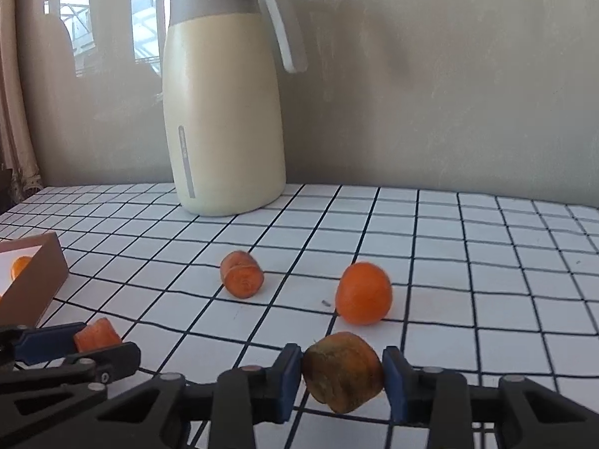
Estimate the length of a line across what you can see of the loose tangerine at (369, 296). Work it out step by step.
Real size ~ 3.6 cm
Edge pixels: (338, 286), (392, 304)
Size in the image = sqrt((392 - 338)**2 + (304 - 286)**2) = 57 px
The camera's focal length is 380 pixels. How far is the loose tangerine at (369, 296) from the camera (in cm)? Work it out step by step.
Distance from the camera = focal length * real size / size in the image = 380 * 3.6 / 57 = 24.0 cm
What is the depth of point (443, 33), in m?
0.369
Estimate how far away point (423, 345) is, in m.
0.226
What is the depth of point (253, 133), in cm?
36.2
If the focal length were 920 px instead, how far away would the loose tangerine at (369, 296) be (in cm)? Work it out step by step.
Distance from the camera = focal length * real size / size in the image = 920 * 3.6 / 57 = 58.1 cm
